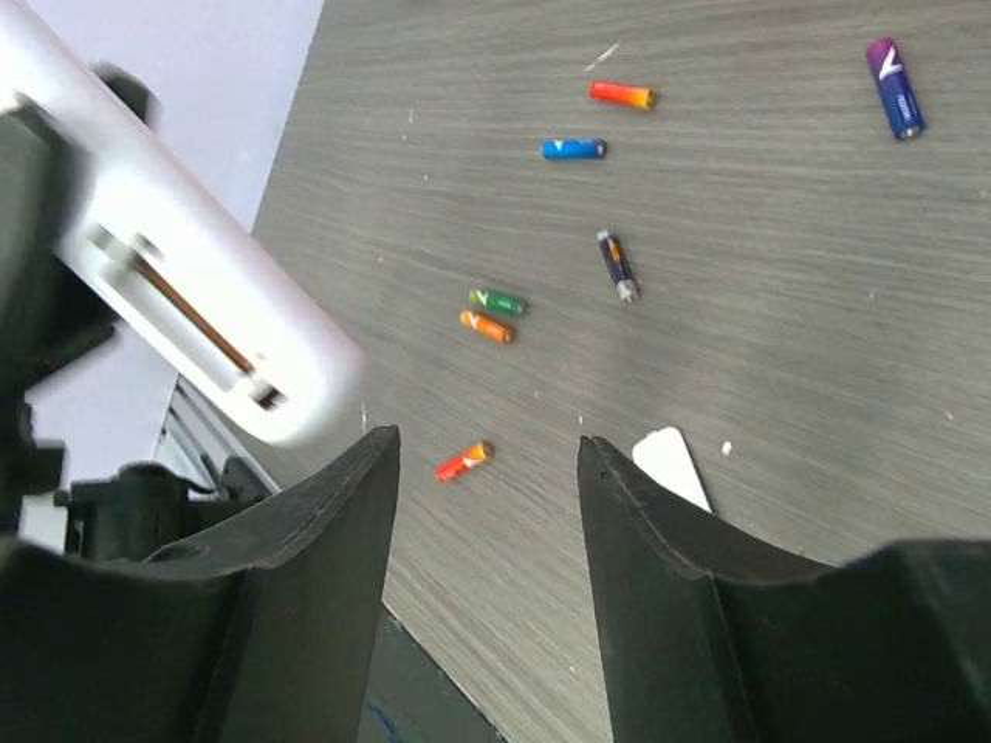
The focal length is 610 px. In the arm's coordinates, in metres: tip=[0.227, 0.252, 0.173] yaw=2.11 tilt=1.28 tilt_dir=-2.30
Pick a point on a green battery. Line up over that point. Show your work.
Green battery: at (483, 297)
Going straight down, the gripper lands at: (745, 488)
Gap right in the picture: about -0.142 m
Gap up in the picture: about 0.122 m
Picture right, in the arm's axes = (cos(yaw), sin(yaw)) = (cos(2.11), sin(2.11)) = (-0.513, 0.858)
Picture up, in the arm's axes = (-sin(yaw), cos(yaw)) = (-0.858, -0.513)
Move = gap right * picture right + gap up * picture up = -0.142 * (-0.513, 0.858) + 0.122 * (-0.858, -0.513) = (-0.032, -0.184) m
Goal = tip + move = (0.227, 0.252) + (-0.032, -0.184) = (0.195, 0.068) m
Length of the move = sqrt((-0.032)^2 + (-0.184)^2) = 0.187 m
Lined up before moving (within 0.02 m)? 0.187 >= 0.02, so no
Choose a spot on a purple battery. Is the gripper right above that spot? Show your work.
Purple battery: at (892, 84)
Going straight down, the gripper lands at: (745, 488)
Gap right in the picture: about 0.080 m
Gap up in the picture: about 0.151 m
Picture right, in the arm's axes = (cos(yaw), sin(yaw)) = (cos(2.11), sin(2.11)) = (-0.513, 0.858)
Picture up, in the arm's axes = (-sin(yaw), cos(yaw)) = (-0.858, -0.513)
Move = gap right * picture right + gap up * picture up = 0.080 * (-0.513, 0.858) + 0.151 * (-0.858, -0.513) = (-0.171, -0.009) m
Goal = tip + move = (0.227, 0.252) + (-0.171, -0.009) = (0.056, 0.243) m
Length of the move = sqrt((-0.171)^2 + (-0.009)^2) = 0.171 m
Lined up (within 0.02 m)? 0.171 >= 0.02, so no
